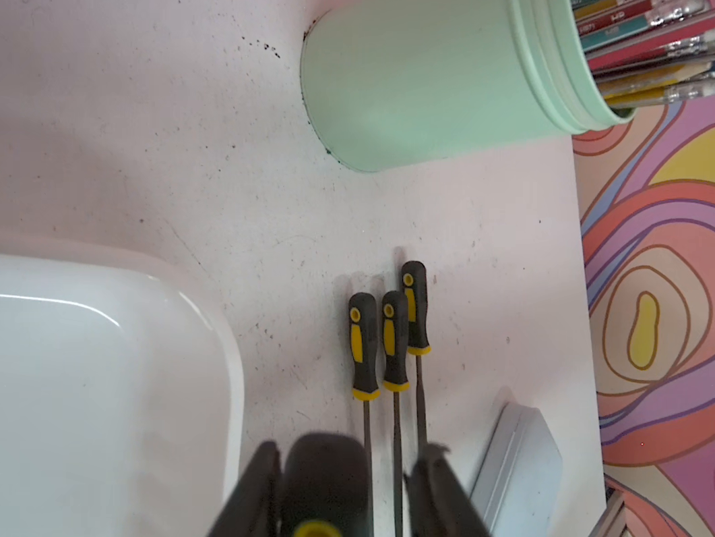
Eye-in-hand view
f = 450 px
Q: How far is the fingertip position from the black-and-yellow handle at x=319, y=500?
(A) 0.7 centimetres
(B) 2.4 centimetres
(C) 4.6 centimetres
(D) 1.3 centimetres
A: (B) 2.4 centimetres
